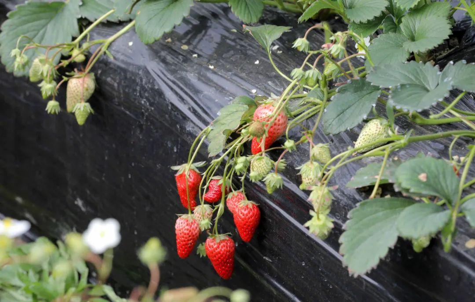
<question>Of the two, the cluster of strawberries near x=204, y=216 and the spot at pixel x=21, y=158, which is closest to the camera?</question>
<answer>the cluster of strawberries near x=204, y=216</answer>
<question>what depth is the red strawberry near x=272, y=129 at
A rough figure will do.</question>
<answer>about 655 mm</answer>
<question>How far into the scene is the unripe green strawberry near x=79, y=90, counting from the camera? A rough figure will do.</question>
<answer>about 824 mm</answer>
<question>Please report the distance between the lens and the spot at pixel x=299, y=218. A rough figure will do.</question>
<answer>about 677 mm</answer>
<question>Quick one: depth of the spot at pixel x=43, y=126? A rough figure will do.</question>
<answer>about 948 mm</answer>
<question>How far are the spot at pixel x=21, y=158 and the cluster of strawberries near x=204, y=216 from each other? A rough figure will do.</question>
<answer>about 399 mm</answer>
